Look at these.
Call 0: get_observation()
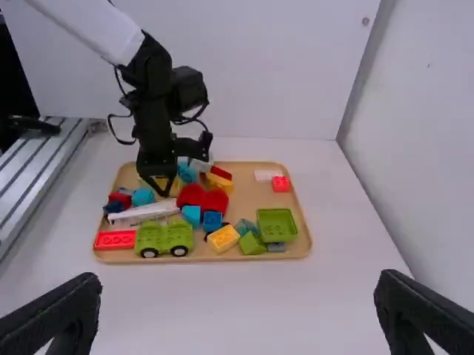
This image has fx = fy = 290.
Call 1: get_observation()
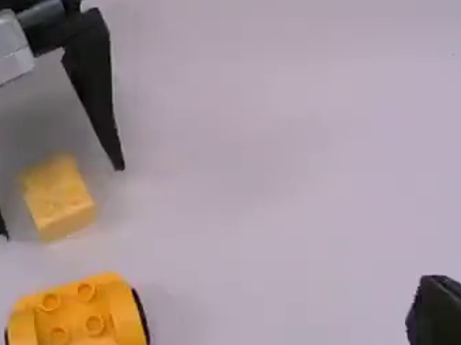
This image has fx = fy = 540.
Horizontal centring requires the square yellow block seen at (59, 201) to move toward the right.
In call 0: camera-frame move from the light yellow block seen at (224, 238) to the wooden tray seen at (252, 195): 2.1 inches to the right, 2.7 inches up and 4.7 inches forward
